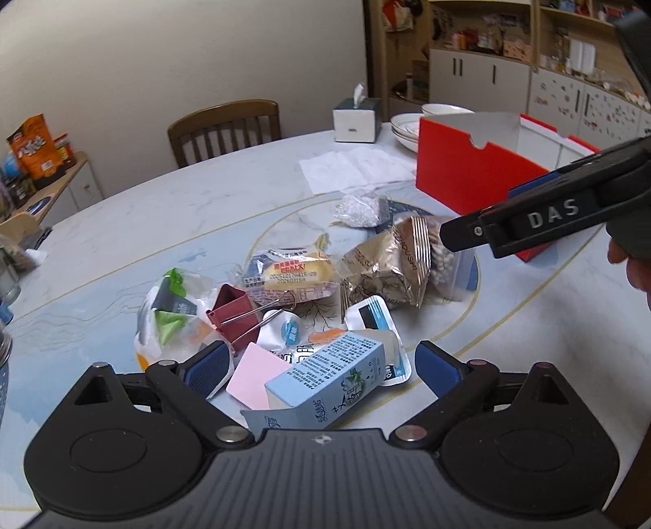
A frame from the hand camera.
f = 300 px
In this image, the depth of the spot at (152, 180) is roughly 558 mm.
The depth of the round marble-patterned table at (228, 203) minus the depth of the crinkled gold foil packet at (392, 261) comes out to 211 mm.
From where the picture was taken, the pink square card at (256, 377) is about 196 mm away.
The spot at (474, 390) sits 75 mm from the camera.
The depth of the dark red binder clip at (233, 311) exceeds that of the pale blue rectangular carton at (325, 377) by 58 mm.
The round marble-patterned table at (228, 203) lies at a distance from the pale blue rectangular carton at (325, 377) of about 349 mm.
